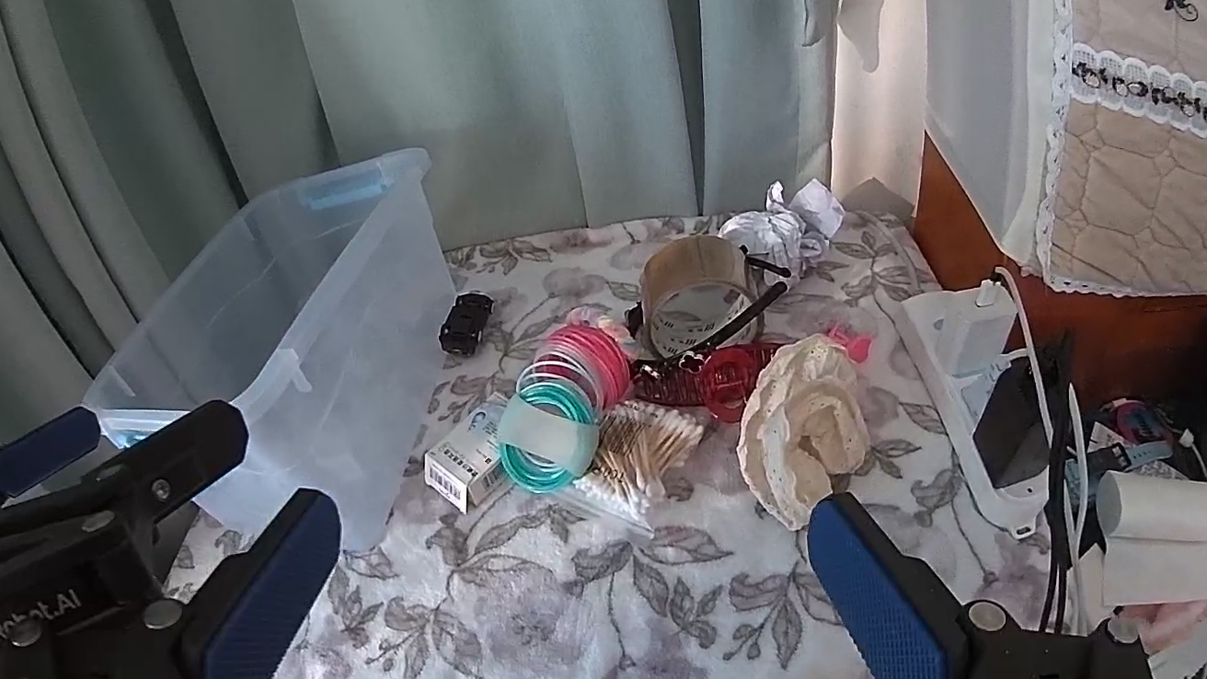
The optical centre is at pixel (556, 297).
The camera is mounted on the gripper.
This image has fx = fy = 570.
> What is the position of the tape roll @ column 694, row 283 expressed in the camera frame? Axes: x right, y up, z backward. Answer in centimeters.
(8.2, 2.8, -35.8)
